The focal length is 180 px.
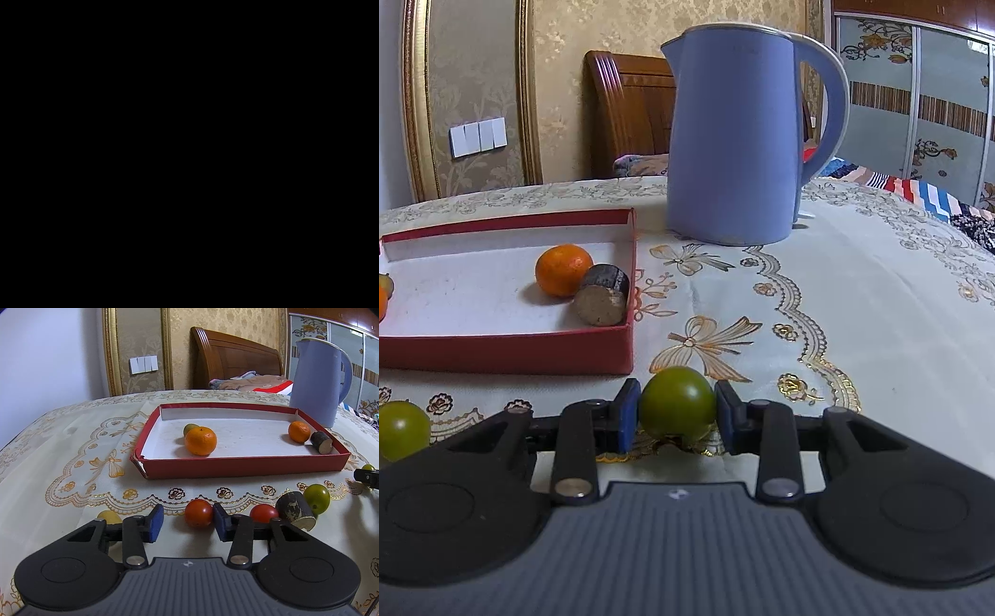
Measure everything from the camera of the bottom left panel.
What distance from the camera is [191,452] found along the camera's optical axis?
0.250 m

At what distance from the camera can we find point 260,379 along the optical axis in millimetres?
1348

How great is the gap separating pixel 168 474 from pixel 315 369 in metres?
0.444

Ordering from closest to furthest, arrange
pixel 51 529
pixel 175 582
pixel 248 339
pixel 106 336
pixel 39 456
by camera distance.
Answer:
pixel 175 582 → pixel 51 529 → pixel 39 456 → pixel 106 336 → pixel 248 339

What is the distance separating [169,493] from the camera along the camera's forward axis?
0.650 feet

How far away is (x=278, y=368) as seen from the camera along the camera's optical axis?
2053mm

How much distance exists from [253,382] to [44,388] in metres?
1.370

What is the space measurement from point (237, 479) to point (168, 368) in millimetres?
1004

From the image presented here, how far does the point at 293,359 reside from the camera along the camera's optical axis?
105.66 inches

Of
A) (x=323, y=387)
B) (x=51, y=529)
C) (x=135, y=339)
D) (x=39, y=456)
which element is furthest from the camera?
(x=135, y=339)

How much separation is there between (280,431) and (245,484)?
186 millimetres

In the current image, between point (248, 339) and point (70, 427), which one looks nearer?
point (70, 427)

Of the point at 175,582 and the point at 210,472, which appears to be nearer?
the point at 175,582

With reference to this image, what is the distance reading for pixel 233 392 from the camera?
582 millimetres

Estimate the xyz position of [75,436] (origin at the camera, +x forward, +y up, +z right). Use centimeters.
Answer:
(33.1, 6.3, -24.9)

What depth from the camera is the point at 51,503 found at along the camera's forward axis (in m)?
0.179

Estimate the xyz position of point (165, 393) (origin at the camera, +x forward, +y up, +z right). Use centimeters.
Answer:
(57.9, 25.1, -7.8)

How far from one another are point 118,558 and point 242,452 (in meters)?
0.220

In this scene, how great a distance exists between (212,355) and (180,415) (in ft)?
3.413

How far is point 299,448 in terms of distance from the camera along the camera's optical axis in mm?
269

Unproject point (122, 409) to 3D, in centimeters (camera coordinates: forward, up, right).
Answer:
(45.0, 15.3, -18.0)

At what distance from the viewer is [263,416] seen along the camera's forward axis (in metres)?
0.360

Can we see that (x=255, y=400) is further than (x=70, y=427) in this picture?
Yes
